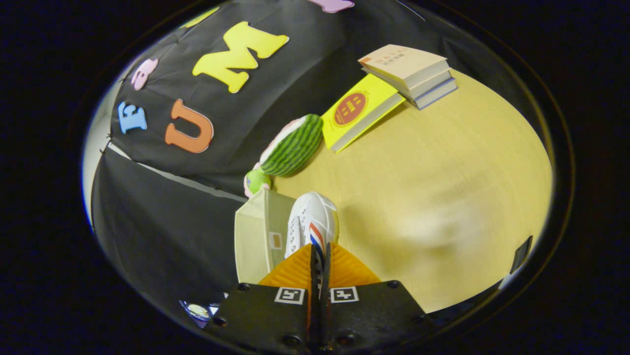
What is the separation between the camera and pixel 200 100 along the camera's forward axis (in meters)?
0.468

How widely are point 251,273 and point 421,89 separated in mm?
698

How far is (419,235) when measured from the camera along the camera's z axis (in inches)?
9.37

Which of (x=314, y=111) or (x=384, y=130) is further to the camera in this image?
(x=314, y=111)

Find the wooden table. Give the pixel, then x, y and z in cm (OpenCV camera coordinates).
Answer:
[443, 197], at (23.8, 4.0, 23.4)

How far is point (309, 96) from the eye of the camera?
599 mm

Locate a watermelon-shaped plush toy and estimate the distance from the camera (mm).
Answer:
(290,145), 477 mm

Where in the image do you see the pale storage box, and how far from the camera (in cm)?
(256,236), 43.9 cm

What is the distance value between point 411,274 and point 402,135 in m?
0.363

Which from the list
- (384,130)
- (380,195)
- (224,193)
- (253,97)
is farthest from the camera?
(224,193)

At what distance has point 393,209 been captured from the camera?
0.992 ft

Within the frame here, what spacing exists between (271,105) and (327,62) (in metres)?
0.324

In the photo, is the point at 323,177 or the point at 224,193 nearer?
the point at 323,177

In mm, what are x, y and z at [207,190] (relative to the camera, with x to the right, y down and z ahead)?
(-795, 86, 917)

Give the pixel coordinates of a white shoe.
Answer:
(311, 222)

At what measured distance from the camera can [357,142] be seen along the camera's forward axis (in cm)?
45.1

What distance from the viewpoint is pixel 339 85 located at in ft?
1.866

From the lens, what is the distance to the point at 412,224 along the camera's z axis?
0.258 metres

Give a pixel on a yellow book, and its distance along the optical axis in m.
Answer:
(359, 116), 0.391 m

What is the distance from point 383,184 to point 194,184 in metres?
1.136

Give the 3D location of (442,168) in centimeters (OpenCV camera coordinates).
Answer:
(25.3, -2.5, 25.3)

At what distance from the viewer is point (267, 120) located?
65.8cm
